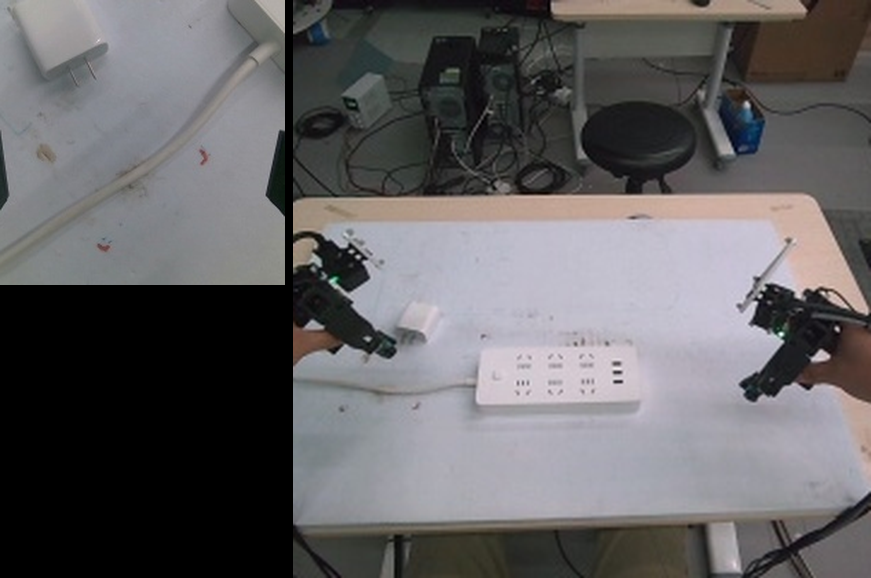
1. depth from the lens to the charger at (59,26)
18.5 centimeters, roughly.
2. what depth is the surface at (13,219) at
Somewhere near 21.0 centimeters.
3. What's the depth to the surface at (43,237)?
Roughly 21.1 centimeters.
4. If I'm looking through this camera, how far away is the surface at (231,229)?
Looks like 22.3 centimeters.
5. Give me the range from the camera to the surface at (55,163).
I'd estimate 21.2 centimeters.
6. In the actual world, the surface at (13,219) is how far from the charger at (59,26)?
13.9 centimeters
